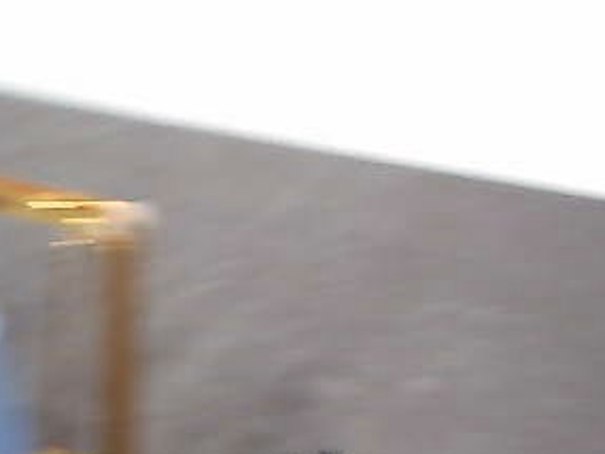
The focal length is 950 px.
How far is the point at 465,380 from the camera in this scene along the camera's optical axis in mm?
457

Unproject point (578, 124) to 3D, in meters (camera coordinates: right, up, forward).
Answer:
(0.182, 0.068, 0.634)

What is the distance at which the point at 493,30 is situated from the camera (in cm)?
64.8

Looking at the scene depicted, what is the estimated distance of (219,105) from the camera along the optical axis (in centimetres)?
71.2

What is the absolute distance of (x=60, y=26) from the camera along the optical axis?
0.731 metres

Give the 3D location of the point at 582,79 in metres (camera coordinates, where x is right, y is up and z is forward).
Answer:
(0.183, 0.096, 0.631)

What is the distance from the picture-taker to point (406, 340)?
48.4cm

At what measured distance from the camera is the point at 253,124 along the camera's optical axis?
710 millimetres

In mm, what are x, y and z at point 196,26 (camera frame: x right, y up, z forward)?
(-78, 147, 706)

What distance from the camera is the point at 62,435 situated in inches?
16.57

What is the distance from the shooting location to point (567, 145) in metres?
0.636

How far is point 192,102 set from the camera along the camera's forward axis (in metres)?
0.708
